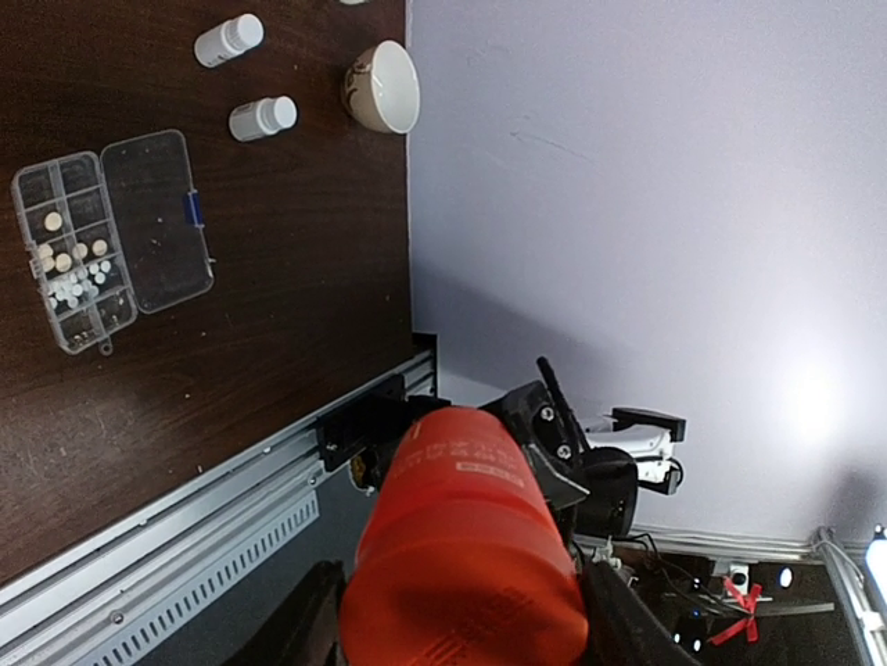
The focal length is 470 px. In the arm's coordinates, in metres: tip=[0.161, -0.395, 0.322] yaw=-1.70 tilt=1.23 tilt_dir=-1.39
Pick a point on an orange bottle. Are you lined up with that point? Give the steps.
Orange bottle: pixel (466, 582)
Going straight down, the gripper lands at: (11, 405)
Error right in the picture: about -0.016 m (measured parallel to the ground, though from here the point appears right of the landing spot)
Error up in the picture: about 0.015 m (measured parallel to the ground, though from here the point appears below the landing spot)
Picture right, in the arm's axes = (cos(yaw), sin(yaw)) = (cos(-1.70), sin(-1.70)) = (-0.129, -0.992)
Picture up, in the arm's axes = (-sin(yaw), cos(yaw)) = (0.992, -0.129)
Move = error right * picture right + error up * picture up = -0.016 * (-0.129, -0.992) + 0.015 * (0.992, -0.129) = (0.017, 0.014) m
Goal = tip + move = (0.161, -0.395) + (0.017, 0.014) = (0.178, -0.381) m
Length of the move = sqrt(0.017^2 + 0.014^2) = 0.022 m
Lined up (within 0.02 m)? 0.022 >= 0.02, so no
